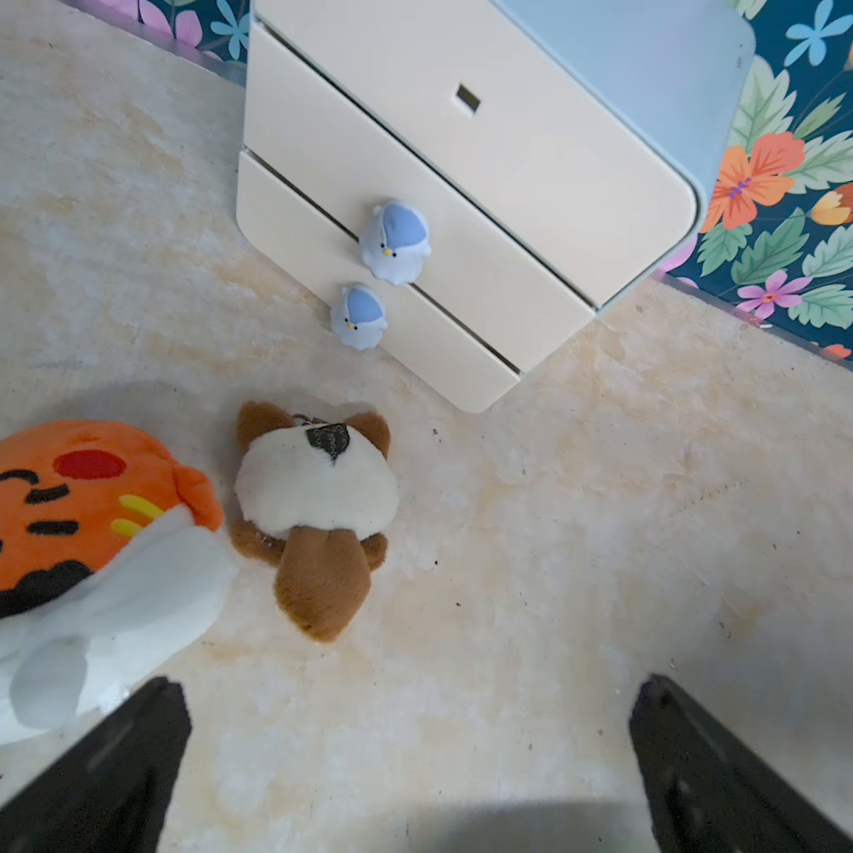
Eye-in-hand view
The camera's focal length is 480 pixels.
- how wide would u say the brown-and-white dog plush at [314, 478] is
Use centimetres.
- about 6.1 centimetres
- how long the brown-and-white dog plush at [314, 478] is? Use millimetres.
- about 87 millimetres
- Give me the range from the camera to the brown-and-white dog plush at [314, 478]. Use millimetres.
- about 205 millimetres
